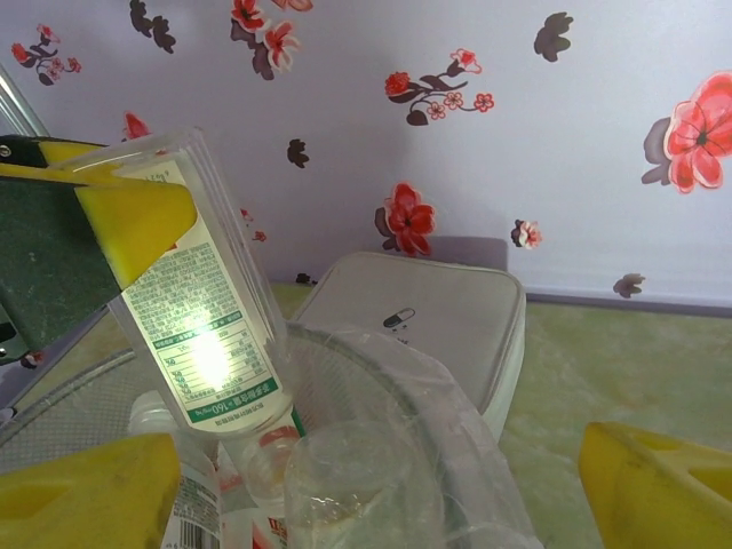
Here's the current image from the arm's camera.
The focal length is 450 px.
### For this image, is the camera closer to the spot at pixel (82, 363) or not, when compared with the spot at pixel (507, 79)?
no

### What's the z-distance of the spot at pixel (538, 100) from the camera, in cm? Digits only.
46.0

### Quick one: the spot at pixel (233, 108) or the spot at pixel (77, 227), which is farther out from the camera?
spot at pixel (233, 108)

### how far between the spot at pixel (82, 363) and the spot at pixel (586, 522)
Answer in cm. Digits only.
72.3

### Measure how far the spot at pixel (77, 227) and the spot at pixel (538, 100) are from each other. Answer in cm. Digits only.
45.2

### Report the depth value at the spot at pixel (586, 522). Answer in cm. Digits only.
39.5

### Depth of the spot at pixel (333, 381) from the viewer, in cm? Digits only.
24.0

